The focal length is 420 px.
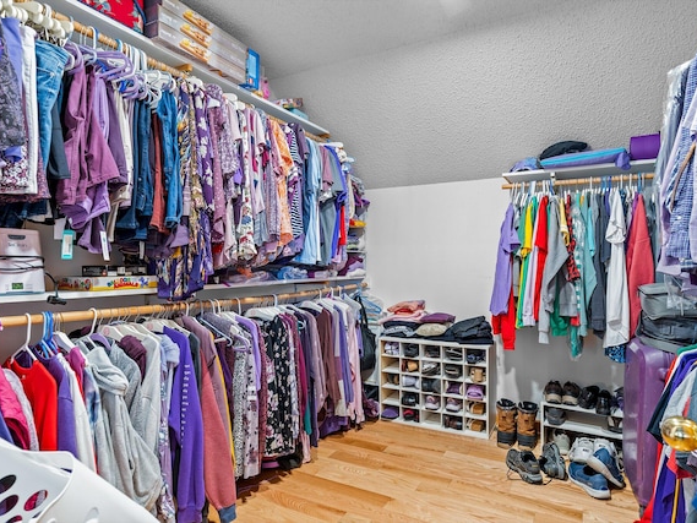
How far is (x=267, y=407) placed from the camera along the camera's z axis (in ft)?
7.32

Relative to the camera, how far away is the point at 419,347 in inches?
121

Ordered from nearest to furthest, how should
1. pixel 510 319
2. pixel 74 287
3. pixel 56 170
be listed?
pixel 56 170
pixel 74 287
pixel 510 319

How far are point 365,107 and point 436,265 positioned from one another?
133cm

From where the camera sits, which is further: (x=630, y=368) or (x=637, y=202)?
(x=637, y=202)

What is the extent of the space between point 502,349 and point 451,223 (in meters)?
1.03

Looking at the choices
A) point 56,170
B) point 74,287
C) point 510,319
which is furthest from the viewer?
point 510,319

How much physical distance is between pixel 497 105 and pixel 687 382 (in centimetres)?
202

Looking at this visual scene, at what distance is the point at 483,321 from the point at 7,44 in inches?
110

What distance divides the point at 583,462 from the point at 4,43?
3.10 meters

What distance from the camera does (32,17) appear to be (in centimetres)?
145

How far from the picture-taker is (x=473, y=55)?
8.34 ft

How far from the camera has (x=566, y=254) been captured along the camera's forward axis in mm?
2563

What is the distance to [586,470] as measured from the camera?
228 centimetres

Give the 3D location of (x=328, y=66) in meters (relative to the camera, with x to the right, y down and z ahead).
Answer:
(-0.13, -1.34, 2.92)

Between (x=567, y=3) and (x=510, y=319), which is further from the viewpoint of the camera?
(x=510, y=319)

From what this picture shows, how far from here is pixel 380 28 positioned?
2.50m

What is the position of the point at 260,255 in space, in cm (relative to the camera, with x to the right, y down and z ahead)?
(-48, -3, 232)

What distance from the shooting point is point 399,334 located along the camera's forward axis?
3.15 m

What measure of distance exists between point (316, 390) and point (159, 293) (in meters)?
1.13

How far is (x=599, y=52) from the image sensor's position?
90.0 inches

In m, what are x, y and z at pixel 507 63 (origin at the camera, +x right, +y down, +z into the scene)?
(0.95, -1.18, 2.51)

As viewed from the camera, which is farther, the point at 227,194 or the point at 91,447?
the point at 227,194
